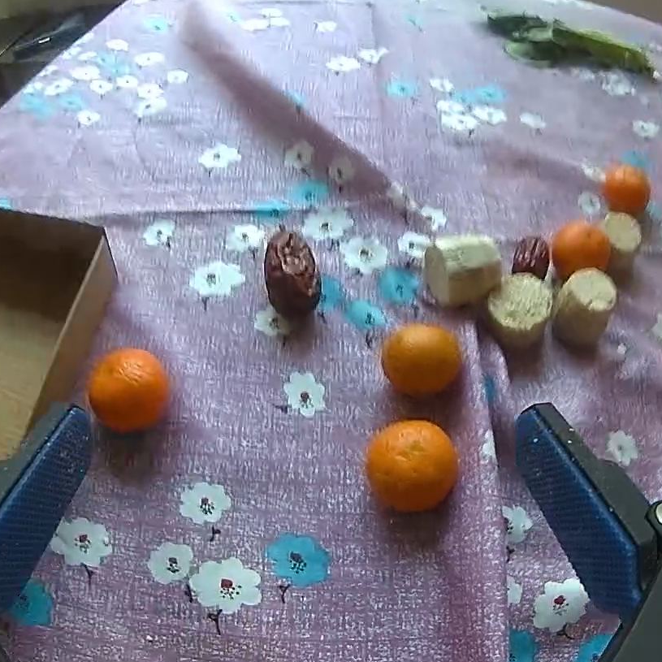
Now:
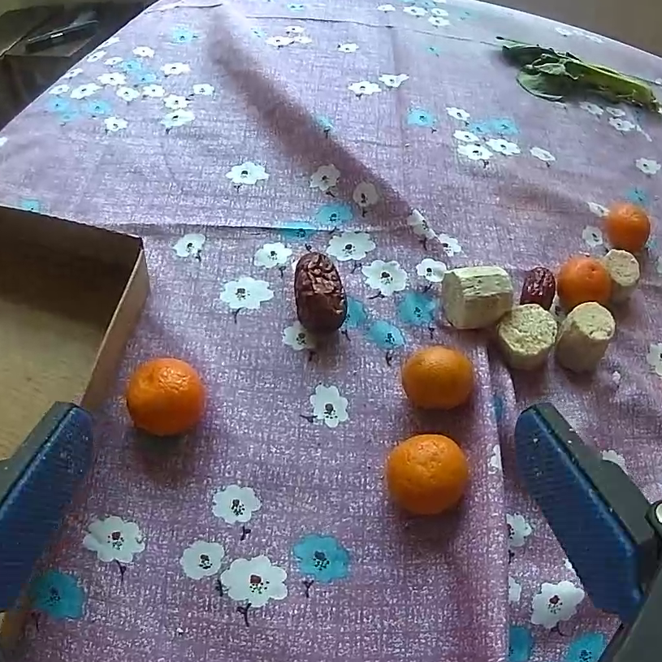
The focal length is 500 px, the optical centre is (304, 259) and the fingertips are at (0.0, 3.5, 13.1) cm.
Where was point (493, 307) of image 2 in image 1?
[480, 279]
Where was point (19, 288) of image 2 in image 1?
out of view
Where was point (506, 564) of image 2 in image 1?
[504, 563]
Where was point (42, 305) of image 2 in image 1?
[10, 304]
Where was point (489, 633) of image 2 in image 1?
[485, 642]
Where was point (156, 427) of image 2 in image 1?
[119, 423]
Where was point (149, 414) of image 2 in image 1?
[112, 409]
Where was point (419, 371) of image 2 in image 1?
[401, 353]
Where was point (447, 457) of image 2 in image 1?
[431, 445]
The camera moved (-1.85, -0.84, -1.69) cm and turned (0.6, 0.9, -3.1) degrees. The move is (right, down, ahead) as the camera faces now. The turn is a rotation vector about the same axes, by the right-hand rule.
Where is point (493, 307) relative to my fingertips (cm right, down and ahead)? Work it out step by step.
In image 1: (480, 279)
Lens distortion: too large to triangulate
Depth: about 23.9 cm
Right of the camera: about 9.5 cm
Down from the camera: about 2.4 cm
From the fingertips = (right, down, depth) - fingertips = (9.5, 2.4, 23.9) - (0.0, 3.5, 13.1) = (9.5, -1.1, 10.8) cm
Would the fingertips close on that exact spot? no
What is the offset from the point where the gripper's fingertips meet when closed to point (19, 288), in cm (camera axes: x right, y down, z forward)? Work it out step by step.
In image 1: out of view, so can't triangulate
Depth: about 25.8 cm
Right of the camera: about -16.7 cm
Down from the camera: about 1.7 cm
From the fingertips = (right, down, depth) - fingertips = (-16.7, 1.7, 25.8) - (0.0, 3.5, 13.1) = (-16.7, -1.8, 12.7) cm
Would the fingertips close on that exact spot? no
